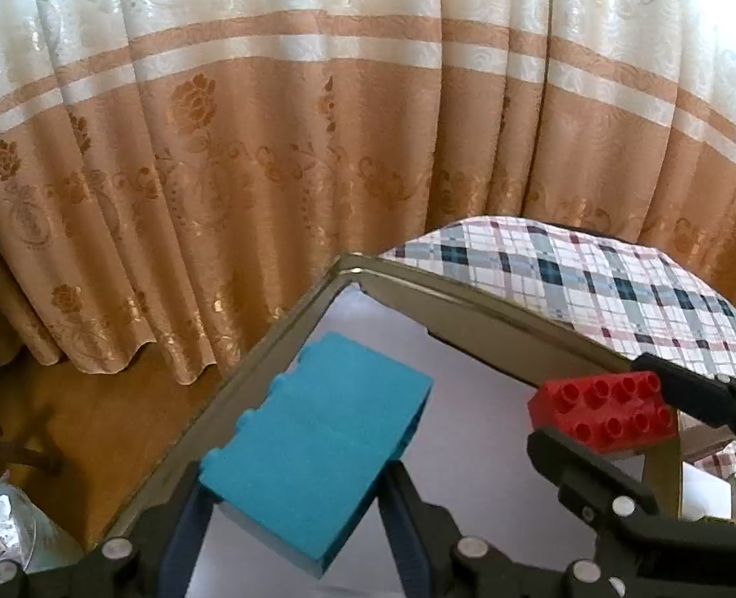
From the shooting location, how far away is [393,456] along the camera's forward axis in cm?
10.5

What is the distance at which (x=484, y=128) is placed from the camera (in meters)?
0.472

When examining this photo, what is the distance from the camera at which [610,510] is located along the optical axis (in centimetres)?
8.5

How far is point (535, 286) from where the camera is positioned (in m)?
0.291

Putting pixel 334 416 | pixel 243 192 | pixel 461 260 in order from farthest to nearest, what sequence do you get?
pixel 243 192 > pixel 461 260 > pixel 334 416

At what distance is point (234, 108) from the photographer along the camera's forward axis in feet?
1.705

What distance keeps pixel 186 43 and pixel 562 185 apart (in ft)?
1.716

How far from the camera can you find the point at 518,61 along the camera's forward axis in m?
0.405

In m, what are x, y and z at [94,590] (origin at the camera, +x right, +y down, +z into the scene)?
(-0.047, 0.050, 0.044)

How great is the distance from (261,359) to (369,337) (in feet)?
0.213

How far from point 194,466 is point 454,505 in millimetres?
117

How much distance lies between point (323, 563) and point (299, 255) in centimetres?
56.8

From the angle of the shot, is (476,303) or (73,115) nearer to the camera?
(476,303)

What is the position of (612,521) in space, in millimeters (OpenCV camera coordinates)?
(71, 55, 83)

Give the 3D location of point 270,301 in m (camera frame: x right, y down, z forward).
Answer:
(-0.187, 0.004, 0.759)

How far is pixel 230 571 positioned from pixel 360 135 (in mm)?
532

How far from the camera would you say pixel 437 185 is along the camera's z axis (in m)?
0.545

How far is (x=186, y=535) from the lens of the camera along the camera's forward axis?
72 millimetres

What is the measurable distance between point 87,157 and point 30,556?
0.659 meters

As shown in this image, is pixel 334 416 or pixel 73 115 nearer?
pixel 334 416

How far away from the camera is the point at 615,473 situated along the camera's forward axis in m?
0.095

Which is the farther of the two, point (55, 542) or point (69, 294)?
point (69, 294)

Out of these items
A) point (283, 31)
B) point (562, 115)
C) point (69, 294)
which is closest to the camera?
point (283, 31)
